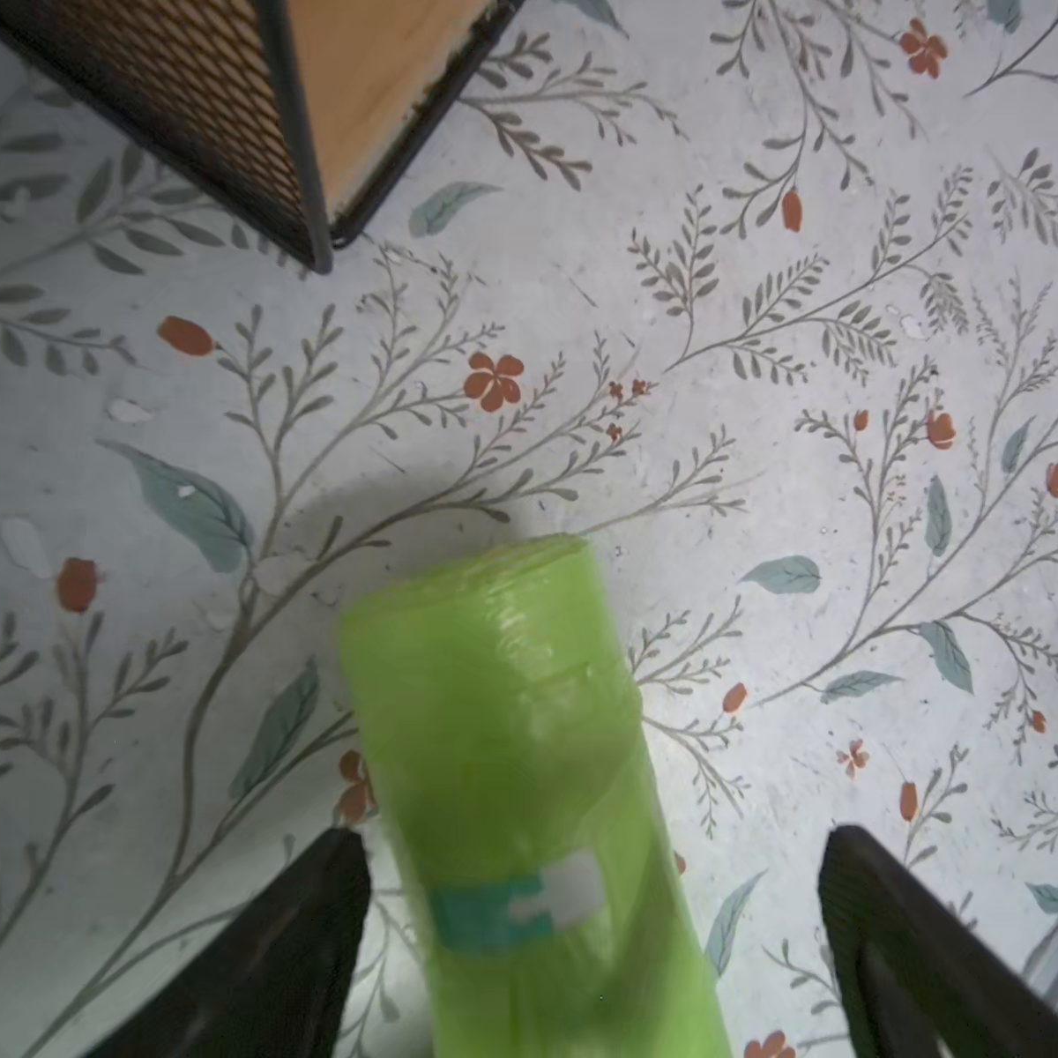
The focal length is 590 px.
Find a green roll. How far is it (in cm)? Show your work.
Position in the image: (501, 733)
Opposite edges: (393, 855), (658, 791)
Size in the image = sqrt((658 - 393)^2 + (855 - 791)^2) = 273 px
Real size ≈ 4.6 cm
Depth = focal length * real size / size in the image = 590 * 4.6 / 273 = 9.9 cm
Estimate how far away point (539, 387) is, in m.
0.145
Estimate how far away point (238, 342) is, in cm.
12.3
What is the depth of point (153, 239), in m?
0.118
